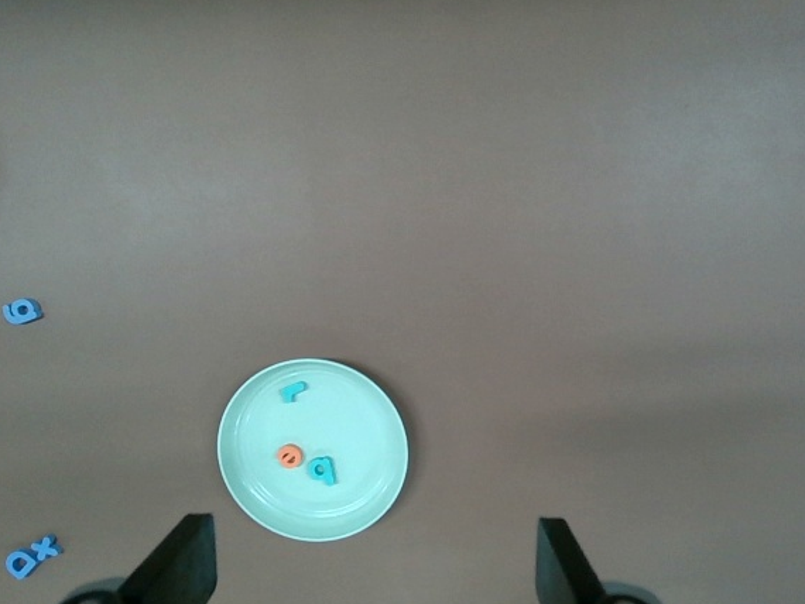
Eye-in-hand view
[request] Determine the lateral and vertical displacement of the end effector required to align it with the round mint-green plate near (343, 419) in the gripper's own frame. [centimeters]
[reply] left 6.3 cm / down 8.2 cm
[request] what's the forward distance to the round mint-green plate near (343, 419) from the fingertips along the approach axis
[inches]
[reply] 16.1 in
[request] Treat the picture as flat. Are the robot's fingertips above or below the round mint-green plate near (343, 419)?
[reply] below
